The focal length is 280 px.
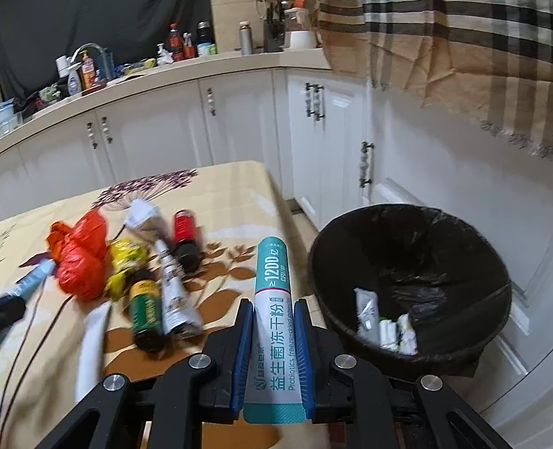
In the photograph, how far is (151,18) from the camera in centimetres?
117.5

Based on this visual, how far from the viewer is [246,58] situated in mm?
955

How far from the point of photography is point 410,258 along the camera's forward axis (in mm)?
434

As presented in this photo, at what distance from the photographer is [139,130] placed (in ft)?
3.28

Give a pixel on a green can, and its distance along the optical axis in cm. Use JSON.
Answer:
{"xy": [146, 310], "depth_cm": 16.7}

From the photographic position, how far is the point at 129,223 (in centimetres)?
27.1

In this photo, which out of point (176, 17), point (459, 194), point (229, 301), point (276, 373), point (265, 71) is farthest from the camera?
point (176, 17)

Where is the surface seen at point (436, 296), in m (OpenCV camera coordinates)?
(0.252, 0.110, 0.380)

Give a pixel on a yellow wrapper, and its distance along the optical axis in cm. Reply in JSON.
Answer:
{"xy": [128, 259], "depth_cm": 21.6}

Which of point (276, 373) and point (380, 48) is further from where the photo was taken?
point (380, 48)

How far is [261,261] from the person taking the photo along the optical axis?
0.14 metres

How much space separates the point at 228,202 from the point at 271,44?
1.32 meters

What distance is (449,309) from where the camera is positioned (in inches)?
13.07

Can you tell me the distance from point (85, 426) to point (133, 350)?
13.7cm

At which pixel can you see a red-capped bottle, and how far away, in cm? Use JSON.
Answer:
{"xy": [186, 237], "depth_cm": 23.2}

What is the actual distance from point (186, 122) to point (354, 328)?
1.00 meters

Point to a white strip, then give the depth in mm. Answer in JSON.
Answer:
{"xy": [93, 346], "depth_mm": 154}

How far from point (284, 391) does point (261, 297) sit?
44 millimetres

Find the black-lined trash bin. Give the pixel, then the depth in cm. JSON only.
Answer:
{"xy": [410, 282], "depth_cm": 42.2}

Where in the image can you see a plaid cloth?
(478, 37)

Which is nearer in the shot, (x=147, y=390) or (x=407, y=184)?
(x=147, y=390)

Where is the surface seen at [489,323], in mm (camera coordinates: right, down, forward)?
(244, 109, 237)

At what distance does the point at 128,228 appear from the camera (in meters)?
0.27
